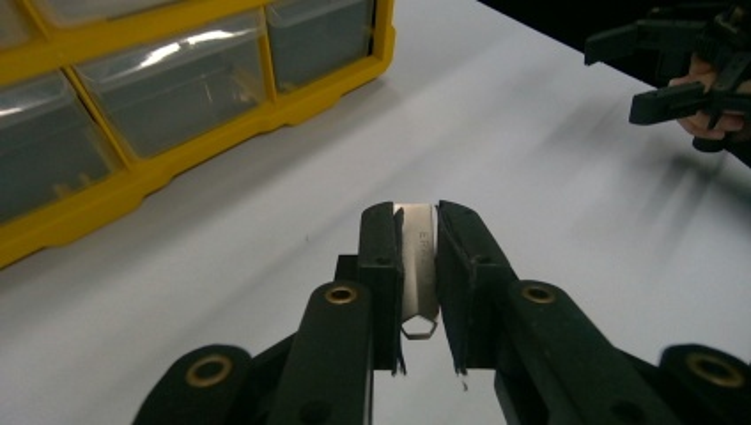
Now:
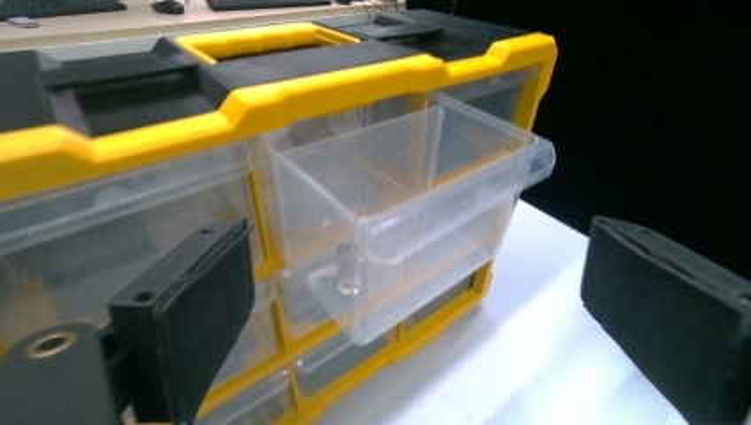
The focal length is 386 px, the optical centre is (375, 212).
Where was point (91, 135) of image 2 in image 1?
out of view
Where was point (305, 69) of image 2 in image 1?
out of view
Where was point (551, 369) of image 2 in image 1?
[459, 136]
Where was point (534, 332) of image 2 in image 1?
[443, 104]
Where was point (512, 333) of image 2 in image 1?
[419, 105]
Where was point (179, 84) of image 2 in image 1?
out of view
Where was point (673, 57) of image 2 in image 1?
out of view
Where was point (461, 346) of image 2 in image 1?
[356, 117]
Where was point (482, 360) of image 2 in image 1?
[380, 129]
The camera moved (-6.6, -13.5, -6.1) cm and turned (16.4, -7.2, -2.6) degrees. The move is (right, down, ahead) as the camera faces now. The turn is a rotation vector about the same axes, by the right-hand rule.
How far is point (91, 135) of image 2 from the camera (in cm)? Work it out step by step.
Match in image 1: out of view, so can't triangulate
Estimated depth ≈ 15.6 cm
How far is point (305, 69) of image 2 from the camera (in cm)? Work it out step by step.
Match in image 1: out of view, so can't triangulate
Estimated depth ≈ 20.7 cm
